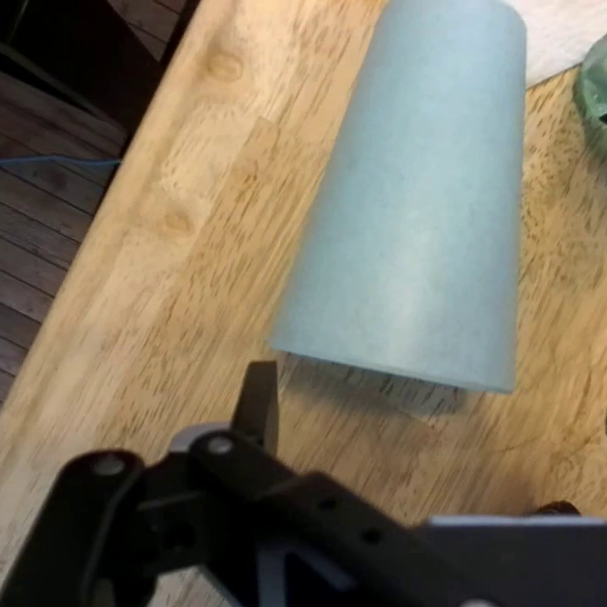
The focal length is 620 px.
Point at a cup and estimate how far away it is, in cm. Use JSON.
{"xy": [413, 212], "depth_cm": 19.2}
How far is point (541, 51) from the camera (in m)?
0.256
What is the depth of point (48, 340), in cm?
26.7
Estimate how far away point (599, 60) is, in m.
0.234
